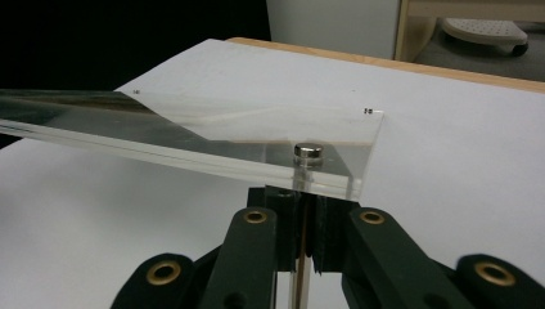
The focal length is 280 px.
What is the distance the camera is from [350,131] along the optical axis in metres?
0.254

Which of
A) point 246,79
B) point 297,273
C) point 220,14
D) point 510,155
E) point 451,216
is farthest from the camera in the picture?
point 220,14

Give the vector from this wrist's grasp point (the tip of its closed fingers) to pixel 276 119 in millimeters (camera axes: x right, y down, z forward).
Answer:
(-4, -43, 178)

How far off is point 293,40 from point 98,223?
134.2 cm

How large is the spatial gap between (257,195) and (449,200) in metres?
0.171

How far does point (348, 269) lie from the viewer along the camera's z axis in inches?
2.94

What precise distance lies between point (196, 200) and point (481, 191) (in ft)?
0.718

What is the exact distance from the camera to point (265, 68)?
40.0 cm

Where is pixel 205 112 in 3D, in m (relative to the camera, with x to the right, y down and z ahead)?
(-0.074, -0.046, 0.310)

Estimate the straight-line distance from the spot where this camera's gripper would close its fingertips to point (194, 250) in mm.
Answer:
128

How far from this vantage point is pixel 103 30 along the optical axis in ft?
2.646

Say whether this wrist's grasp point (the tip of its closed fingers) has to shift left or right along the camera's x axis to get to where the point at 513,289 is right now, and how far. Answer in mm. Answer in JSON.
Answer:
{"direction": "right", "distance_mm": 35}

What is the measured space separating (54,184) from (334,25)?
128.4 cm

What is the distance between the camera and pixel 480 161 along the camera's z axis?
217 mm

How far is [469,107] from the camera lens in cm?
26.7

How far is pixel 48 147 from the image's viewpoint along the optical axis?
0.343 meters

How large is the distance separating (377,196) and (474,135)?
0.360 ft

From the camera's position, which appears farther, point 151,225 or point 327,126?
point 327,126

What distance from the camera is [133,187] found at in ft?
0.867

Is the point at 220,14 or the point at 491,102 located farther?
the point at 220,14

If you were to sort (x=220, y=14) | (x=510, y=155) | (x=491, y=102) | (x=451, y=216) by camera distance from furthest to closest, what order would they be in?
(x=220, y=14)
(x=491, y=102)
(x=510, y=155)
(x=451, y=216)

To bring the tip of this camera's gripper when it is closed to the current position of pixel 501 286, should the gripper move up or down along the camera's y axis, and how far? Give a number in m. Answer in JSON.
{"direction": "down", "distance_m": 0.018}

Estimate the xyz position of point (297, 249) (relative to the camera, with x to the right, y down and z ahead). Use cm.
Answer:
(0.8, 2.8, 8.4)

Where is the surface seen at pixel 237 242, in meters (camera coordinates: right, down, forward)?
(-0.008, 0.020, 0.062)

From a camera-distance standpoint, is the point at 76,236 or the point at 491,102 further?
the point at 491,102

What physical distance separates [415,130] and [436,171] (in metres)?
0.052

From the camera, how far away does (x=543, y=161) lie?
0.208m
